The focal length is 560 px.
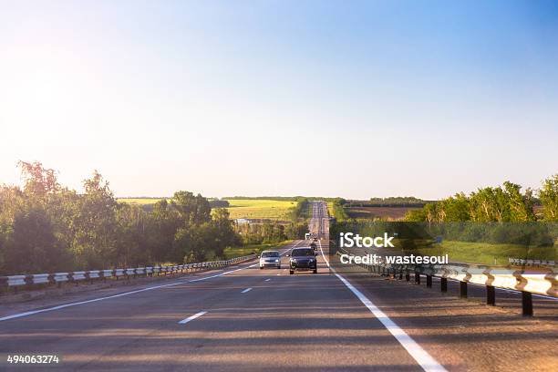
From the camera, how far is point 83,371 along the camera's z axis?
259 inches

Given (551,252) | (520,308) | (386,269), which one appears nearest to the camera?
(520,308)

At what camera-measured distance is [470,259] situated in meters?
67.1

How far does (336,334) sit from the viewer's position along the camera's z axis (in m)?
9.20

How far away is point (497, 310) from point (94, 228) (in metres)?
63.0

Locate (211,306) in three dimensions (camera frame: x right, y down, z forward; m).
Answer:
(-1.73, 3.08, 14.24)

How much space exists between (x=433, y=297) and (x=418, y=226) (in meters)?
36.4

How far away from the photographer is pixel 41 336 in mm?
9273

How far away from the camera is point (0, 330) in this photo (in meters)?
10.1

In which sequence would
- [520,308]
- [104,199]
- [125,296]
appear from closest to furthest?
[520,308] < [125,296] < [104,199]

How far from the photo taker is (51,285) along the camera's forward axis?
26.9m

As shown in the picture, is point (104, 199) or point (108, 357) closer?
point (108, 357)

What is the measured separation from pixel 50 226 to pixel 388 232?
2905 cm

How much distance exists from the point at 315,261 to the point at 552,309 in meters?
23.8

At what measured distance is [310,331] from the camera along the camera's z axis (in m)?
9.55

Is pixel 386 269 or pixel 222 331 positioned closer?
pixel 222 331

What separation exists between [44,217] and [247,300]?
72.6 feet

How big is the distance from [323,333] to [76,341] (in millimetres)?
3976

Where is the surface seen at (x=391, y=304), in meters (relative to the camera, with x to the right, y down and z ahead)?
(2.88, 3.04, 14.28)

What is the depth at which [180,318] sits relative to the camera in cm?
1163

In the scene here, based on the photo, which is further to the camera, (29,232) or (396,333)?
(29,232)

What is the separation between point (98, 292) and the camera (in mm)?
22438

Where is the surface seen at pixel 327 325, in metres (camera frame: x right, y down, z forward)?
(0.89, 2.57, 10.23)
